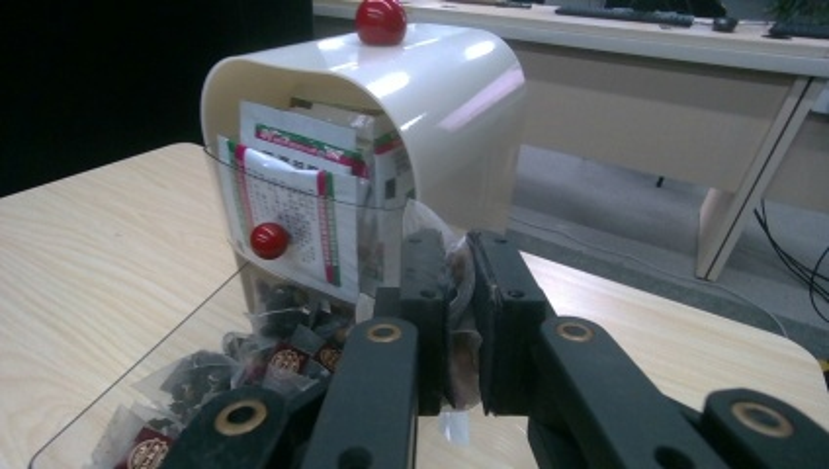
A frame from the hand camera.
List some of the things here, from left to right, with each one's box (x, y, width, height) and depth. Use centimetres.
wooden office desk: [0, 145, 829, 322], 39.1 cm
clear plastic tray: [29, 264, 509, 205], 26.4 cm
white plastic storage box: [201, 23, 323, 280], 19.8 cm
white printed packet: [217, 137, 153, 166], 18.2 cm
wooden office desk: [315, 0, 514, 279], 129.6 cm
black computer mouse: [712, 16, 27, 17], 127.7 cm
black computer keyboard: [768, 21, 61, 18], 125.4 cm

